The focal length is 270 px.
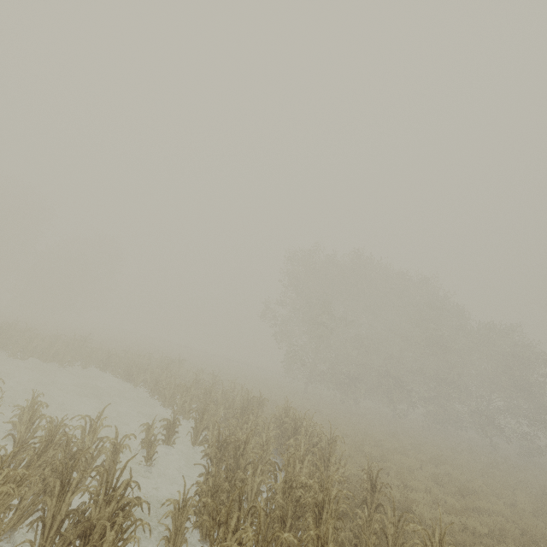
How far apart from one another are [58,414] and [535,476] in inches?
1129

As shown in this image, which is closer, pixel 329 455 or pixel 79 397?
pixel 329 455

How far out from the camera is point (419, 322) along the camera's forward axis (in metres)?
27.0

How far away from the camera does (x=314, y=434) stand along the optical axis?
10.1 m

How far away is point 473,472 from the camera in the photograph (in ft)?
51.4

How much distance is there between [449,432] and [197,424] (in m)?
30.0

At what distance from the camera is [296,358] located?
29.1 meters

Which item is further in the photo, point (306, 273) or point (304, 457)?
point (306, 273)

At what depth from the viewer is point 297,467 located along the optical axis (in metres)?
7.56

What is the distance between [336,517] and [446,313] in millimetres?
28613

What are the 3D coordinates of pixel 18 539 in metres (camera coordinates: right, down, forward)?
(-5.04, 5.26, 5.40)

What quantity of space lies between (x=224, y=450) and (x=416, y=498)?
23.6 feet

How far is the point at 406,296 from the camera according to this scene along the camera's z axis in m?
31.4

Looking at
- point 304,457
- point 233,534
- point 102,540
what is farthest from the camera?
point 304,457

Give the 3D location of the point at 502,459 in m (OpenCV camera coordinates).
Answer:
(17.52, 14.24, 20.95)

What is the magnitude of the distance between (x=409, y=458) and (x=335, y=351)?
17.5 meters

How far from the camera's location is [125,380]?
18125mm

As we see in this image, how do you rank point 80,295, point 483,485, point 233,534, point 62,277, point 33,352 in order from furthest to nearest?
point 80,295 > point 62,277 > point 33,352 > point 483,485 > point 233,534

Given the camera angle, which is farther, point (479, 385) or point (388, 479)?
point (479, 385)

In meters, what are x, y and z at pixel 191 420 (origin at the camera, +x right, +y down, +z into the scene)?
(-4.29, 7.74, 14.37)

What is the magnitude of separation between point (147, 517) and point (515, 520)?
12698mm
